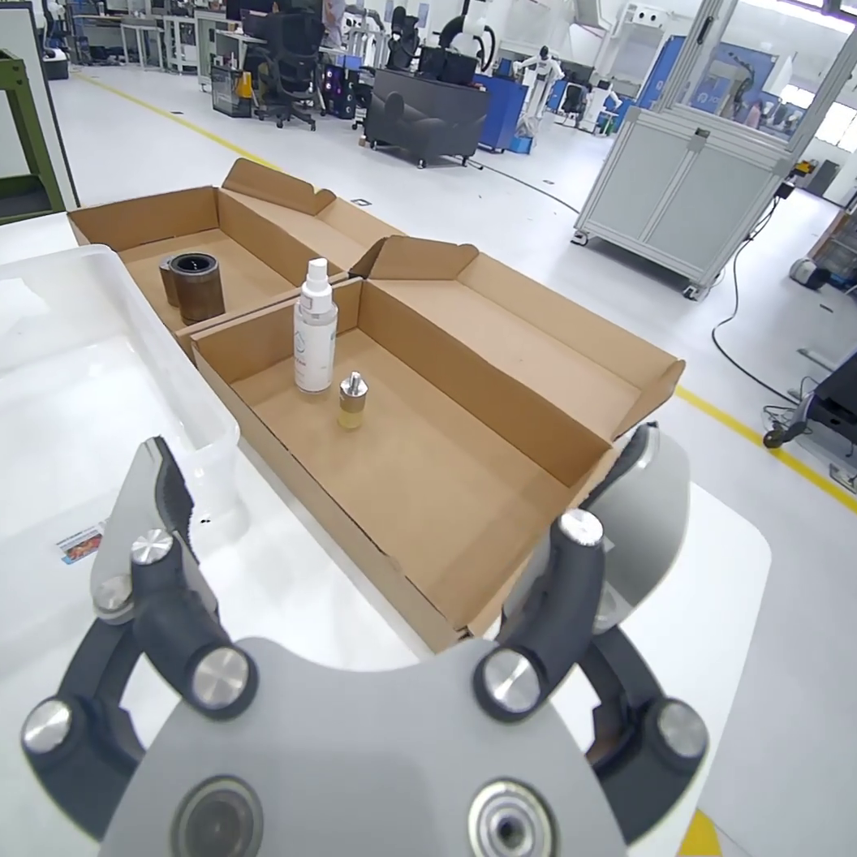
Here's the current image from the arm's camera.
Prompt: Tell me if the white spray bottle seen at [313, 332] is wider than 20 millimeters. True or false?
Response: true

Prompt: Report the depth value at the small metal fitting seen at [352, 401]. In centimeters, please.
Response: 35.9 centimeters

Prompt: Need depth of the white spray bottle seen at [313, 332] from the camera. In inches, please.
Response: 13.9 inches

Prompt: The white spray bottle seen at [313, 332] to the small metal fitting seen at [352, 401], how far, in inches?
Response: 2.8 inches

